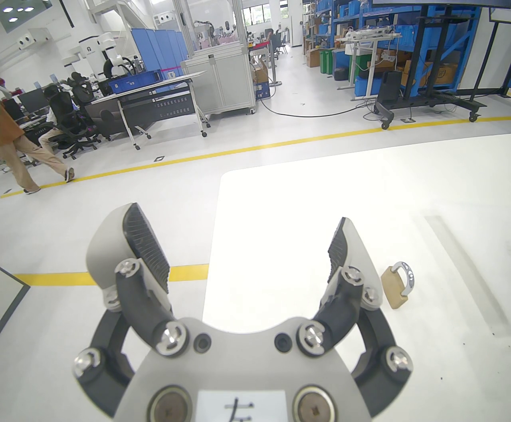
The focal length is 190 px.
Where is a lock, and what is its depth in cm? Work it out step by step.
Position in the image: (396, 292)
Edge pixels: (390, 267), (407, 300)
Apparent span = sqrt((407 - 390)**2 + (300 - 267)**2) = 37 px
Real span ~ 4.2 cm
Distance from the camera = focal length * real span / apparent span = 190 * 4.2 / 37 = 21.6 cm
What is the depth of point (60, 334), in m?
1.006
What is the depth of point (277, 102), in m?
3.150
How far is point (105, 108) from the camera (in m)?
2.962
